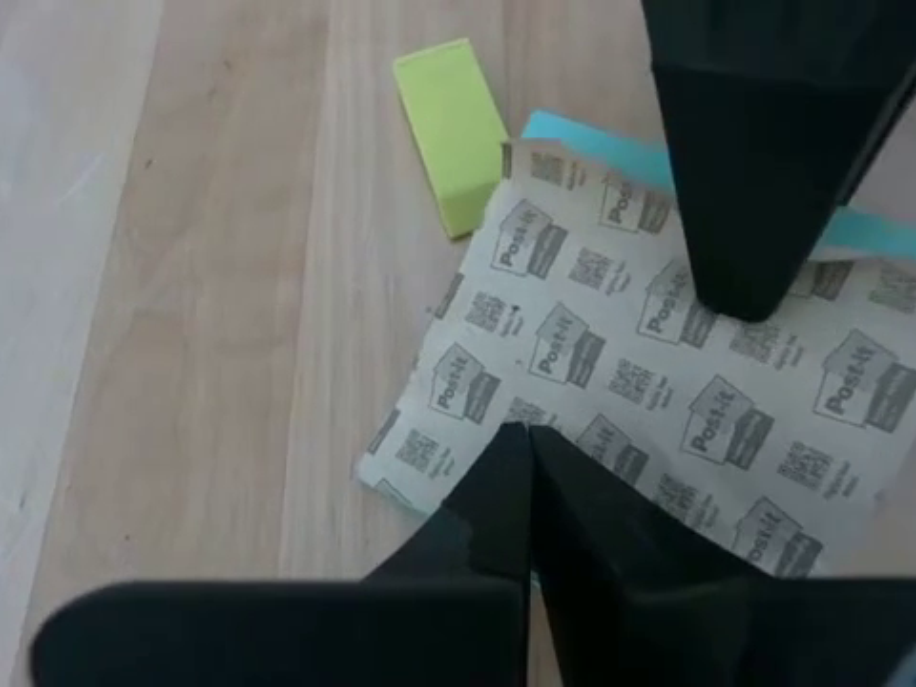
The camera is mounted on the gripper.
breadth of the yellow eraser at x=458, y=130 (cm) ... 1.6
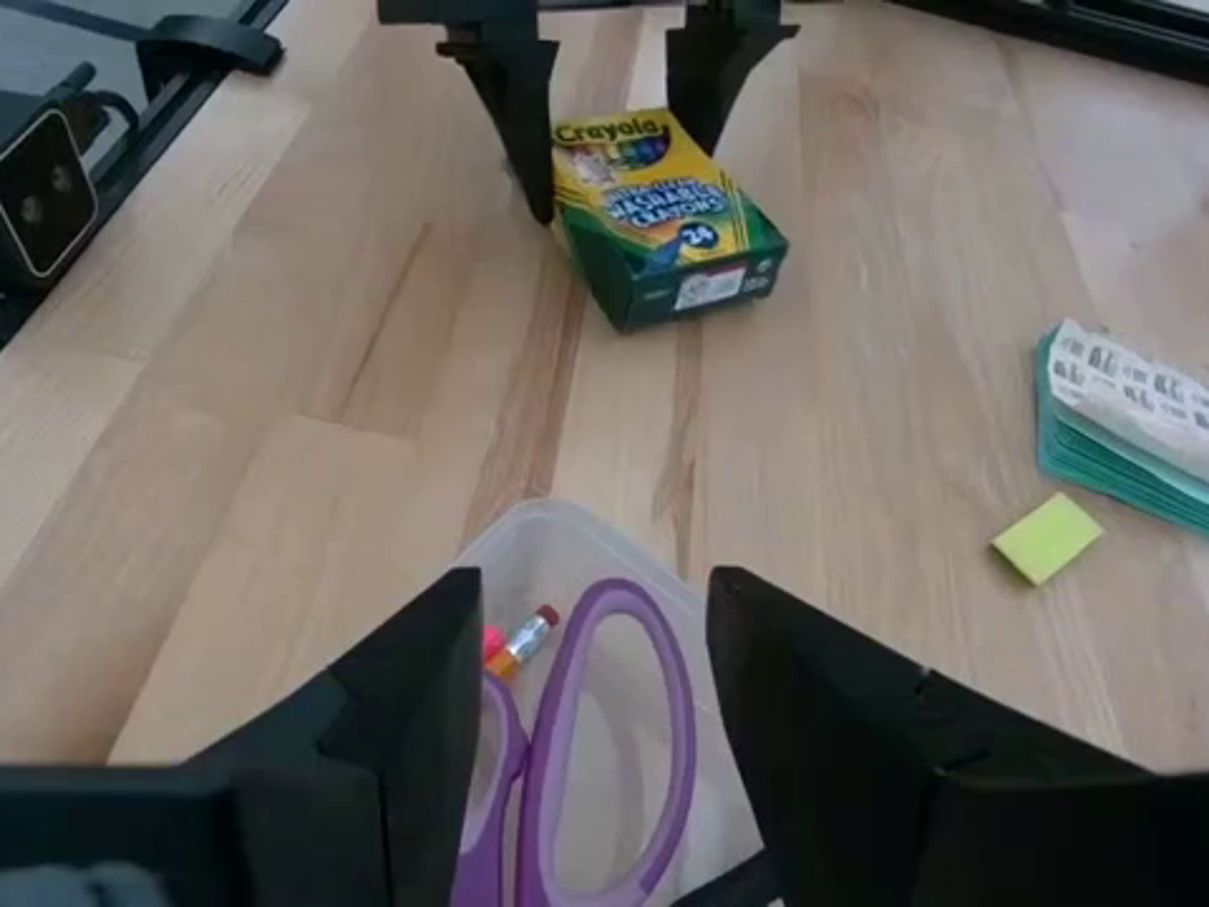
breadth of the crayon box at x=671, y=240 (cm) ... 7.4
